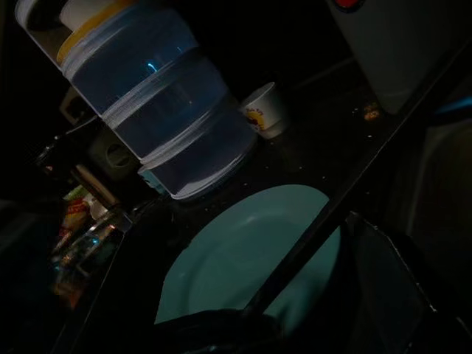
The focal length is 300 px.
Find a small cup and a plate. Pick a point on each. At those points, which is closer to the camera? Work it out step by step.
Small cup: pixel (264, 110), depth ≈ 54.2 cm
Plate: pixel (217, 274), depth ≈ 31.5 cm
Compare the depths: 31.5 < 54.2
Closer to the camera: plate
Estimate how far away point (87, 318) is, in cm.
6.3
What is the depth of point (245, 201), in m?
0.37
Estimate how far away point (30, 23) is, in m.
0.51
